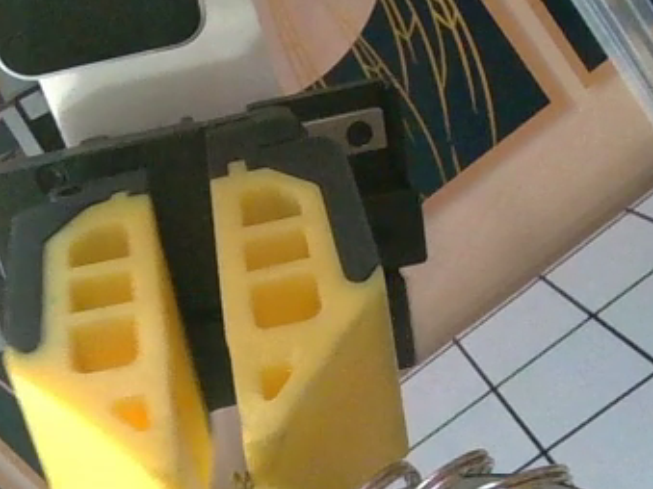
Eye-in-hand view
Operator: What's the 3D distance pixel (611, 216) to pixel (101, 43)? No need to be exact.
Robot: approx. 0.71 m
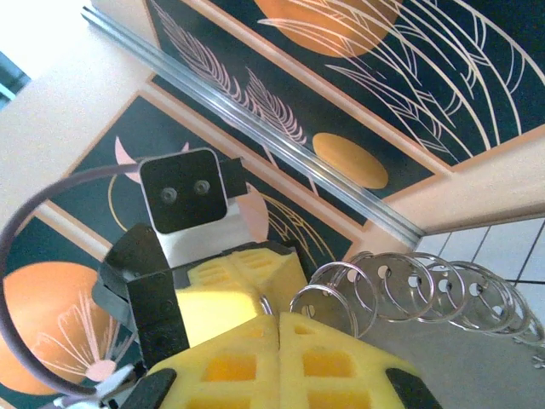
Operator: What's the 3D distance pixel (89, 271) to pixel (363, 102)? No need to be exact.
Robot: approx. 0.63 m
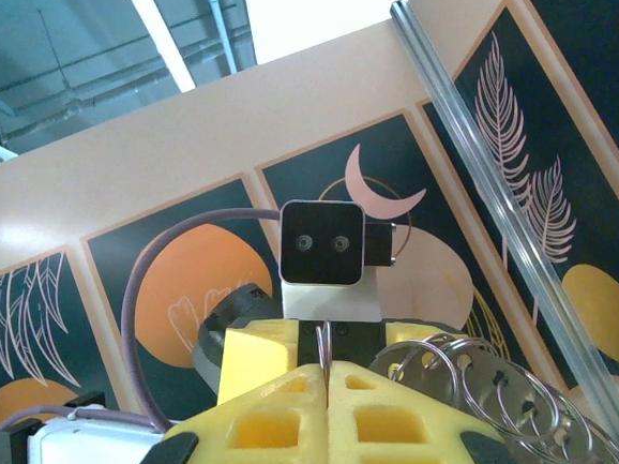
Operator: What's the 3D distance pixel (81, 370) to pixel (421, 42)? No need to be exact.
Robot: approx. 0.89 m
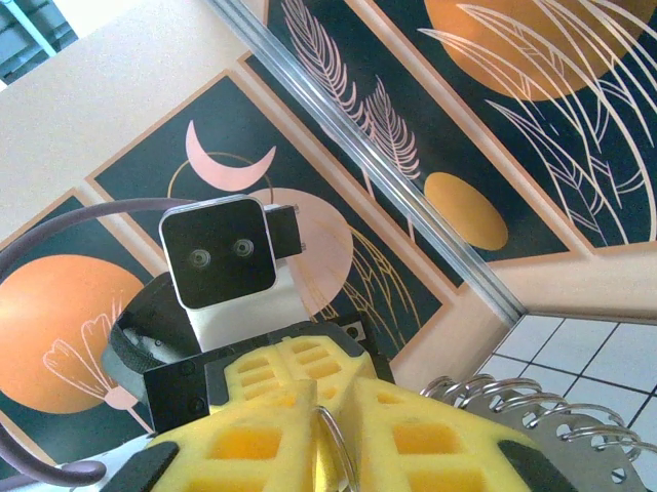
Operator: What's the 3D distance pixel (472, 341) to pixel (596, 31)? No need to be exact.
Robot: approx. 0.59 m
